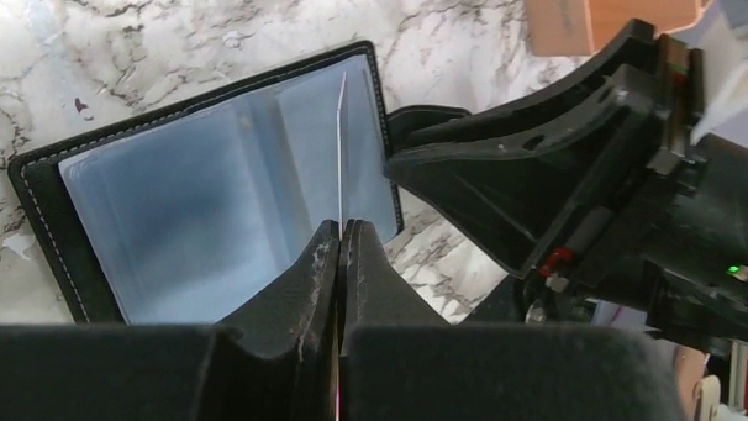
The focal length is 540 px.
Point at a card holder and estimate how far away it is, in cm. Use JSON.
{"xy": [178, 201], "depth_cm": 18.8}
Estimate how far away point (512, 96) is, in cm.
36.3
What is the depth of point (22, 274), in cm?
16.5
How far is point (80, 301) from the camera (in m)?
0.170
